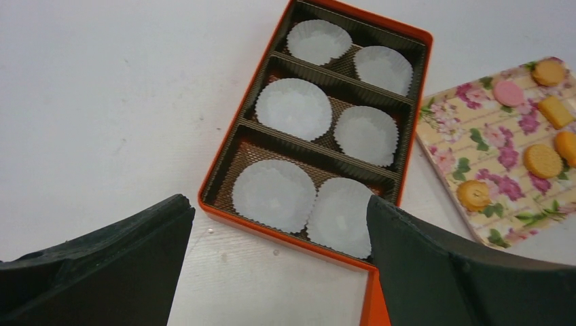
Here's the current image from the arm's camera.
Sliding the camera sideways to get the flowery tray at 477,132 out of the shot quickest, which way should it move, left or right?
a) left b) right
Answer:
a)
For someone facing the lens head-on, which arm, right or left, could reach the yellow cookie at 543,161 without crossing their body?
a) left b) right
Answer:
a)
